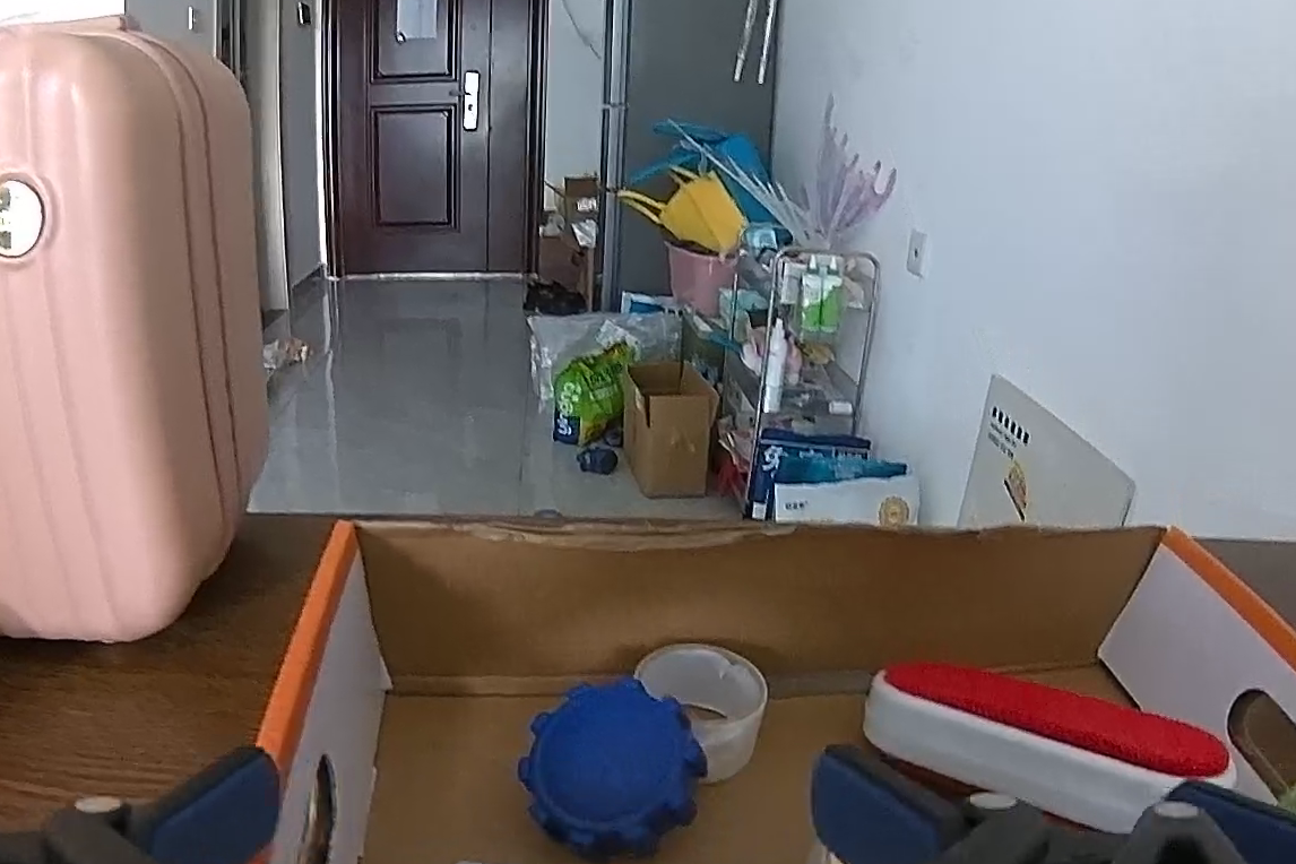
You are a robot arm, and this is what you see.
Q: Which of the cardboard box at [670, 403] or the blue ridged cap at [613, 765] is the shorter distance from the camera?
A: The blue ridged cap.
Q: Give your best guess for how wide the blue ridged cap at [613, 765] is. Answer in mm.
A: 52 mm.
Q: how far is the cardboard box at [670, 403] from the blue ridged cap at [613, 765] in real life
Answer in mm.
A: 1928 mm.
